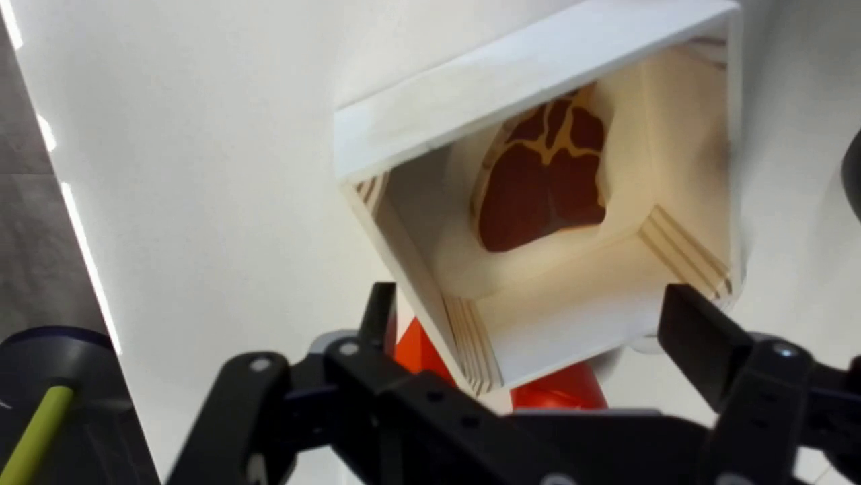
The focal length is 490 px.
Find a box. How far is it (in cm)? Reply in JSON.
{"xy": [533, 297], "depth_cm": 26.1}
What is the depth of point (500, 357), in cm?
23.9
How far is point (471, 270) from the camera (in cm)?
26.1
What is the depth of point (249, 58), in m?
0.185
